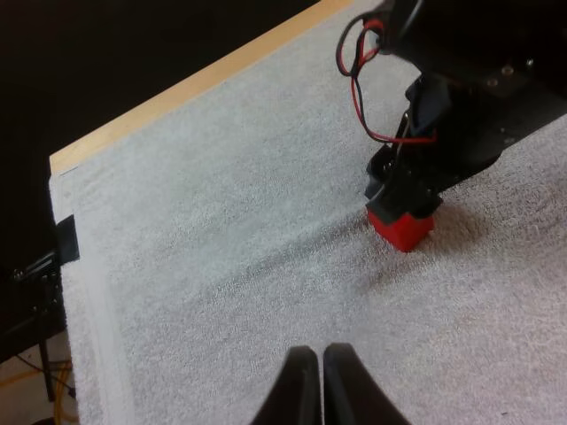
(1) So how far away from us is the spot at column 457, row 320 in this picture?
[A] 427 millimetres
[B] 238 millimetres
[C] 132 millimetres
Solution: A
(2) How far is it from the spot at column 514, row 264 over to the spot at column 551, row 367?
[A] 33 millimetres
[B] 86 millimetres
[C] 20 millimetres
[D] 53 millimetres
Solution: B
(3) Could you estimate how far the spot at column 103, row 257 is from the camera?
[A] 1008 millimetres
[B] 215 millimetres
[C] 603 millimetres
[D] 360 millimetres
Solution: C
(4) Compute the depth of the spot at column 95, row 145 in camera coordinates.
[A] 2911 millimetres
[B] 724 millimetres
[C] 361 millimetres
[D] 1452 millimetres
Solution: B
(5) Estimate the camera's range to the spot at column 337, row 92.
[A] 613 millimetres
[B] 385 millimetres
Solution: A
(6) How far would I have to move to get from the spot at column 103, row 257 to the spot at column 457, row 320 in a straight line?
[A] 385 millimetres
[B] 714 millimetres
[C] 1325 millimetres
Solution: A
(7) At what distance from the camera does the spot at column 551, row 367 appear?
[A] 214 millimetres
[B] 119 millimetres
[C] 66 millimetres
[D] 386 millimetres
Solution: D
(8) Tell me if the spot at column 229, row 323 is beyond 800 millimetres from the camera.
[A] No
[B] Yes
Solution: A
